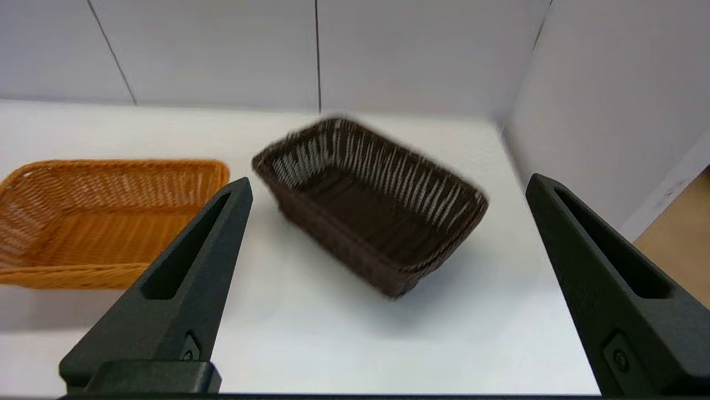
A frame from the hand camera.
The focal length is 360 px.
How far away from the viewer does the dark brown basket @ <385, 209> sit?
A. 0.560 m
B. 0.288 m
A
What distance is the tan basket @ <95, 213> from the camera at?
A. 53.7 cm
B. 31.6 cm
A
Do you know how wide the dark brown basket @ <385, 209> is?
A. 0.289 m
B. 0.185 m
B
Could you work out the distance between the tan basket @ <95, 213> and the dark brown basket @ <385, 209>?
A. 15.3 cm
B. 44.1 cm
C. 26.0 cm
B
